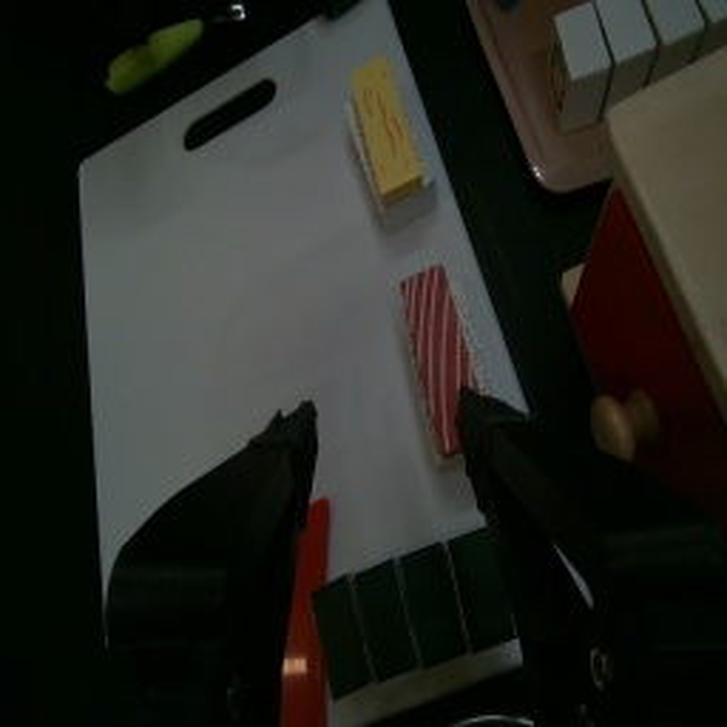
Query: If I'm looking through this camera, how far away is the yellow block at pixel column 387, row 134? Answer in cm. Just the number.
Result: 26
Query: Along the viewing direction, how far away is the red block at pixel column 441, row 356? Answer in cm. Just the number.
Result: 22
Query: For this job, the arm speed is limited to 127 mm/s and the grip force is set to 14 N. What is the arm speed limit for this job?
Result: The arm speed limit is 127 mm/s.
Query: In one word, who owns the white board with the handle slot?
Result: Unknown
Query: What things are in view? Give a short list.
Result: White board, yellow-topped piece, red striped piece, dark green blocks, long red object, pink tray with white blocks, red panel with wooden knob, yellow-green object, black gripper fingers
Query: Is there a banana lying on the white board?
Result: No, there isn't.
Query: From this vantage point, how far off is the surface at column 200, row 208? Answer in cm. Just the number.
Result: 33
